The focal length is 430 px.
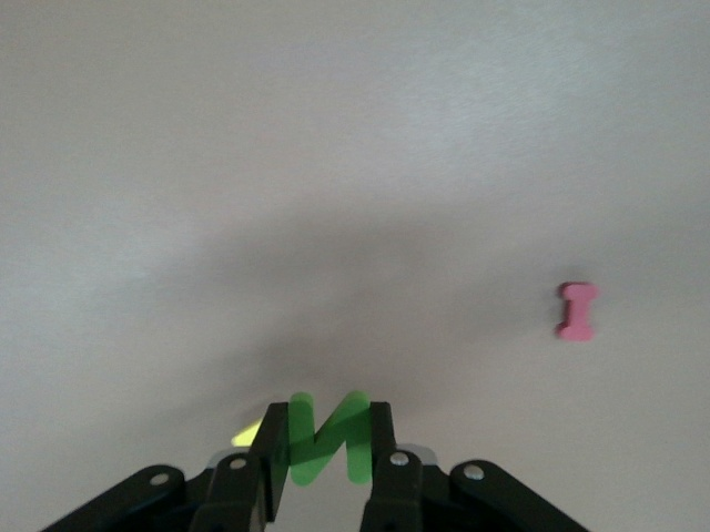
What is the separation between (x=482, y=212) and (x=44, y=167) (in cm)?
25.2

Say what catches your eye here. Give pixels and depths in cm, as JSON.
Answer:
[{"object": "green letter", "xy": [324, 438], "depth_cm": 14.9}]

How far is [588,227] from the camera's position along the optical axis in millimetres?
226

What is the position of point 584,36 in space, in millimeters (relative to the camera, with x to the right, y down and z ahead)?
(110, -113, 206)

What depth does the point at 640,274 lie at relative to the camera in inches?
8.98

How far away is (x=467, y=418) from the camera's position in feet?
0.840

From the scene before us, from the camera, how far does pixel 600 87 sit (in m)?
0.210

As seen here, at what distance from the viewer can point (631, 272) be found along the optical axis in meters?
0.228

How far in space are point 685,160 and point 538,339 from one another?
117 millimetres

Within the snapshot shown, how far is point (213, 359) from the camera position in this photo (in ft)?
0.868

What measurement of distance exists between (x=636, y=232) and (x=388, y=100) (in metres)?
0.147

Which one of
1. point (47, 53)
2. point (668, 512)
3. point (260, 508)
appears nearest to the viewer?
point (260, 508)

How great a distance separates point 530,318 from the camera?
239 mm

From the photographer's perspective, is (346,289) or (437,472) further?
(346,289)

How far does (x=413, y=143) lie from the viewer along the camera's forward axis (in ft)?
0.740

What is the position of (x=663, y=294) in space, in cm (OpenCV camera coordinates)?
(16.5, 1.4, 22.9)

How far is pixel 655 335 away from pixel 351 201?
18.3cm

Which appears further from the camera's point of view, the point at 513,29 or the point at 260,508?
the point at 513,29
